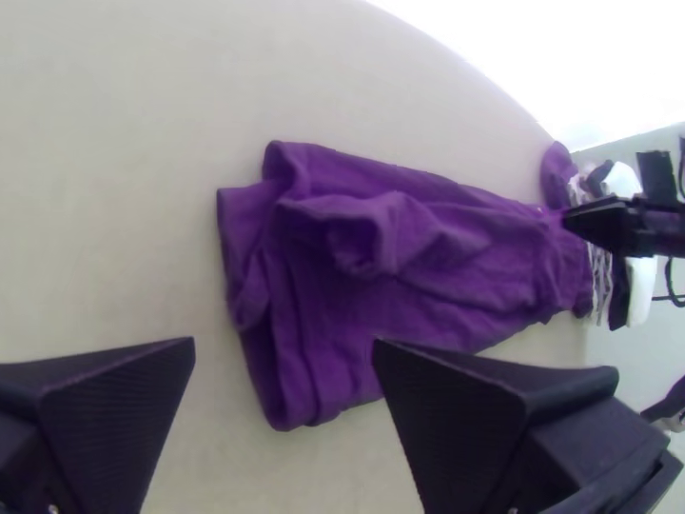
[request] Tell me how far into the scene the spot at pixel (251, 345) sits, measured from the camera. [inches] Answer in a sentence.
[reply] Along the camera's viewing axis, the spot at pixel (251, 345) is 7.4in out.
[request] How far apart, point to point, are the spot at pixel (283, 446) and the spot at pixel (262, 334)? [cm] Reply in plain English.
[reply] Straight-line distance, the spot at pixel (283, 446) to the spot at pixel (262, 334): 8.5cm.
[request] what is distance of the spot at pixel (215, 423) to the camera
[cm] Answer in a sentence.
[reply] The camera sees the spot at pixel (215, 423) at a depth of 17.4cm.
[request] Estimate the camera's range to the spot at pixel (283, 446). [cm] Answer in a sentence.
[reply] The spot at pixel (283, 446) appears at a camera distance of 19.8cm.
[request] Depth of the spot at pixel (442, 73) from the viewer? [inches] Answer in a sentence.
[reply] Along the camera's viewing axis, the spot at pixel (442, 73) is 14.7in out.
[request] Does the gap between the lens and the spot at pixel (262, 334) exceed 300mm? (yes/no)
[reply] No.
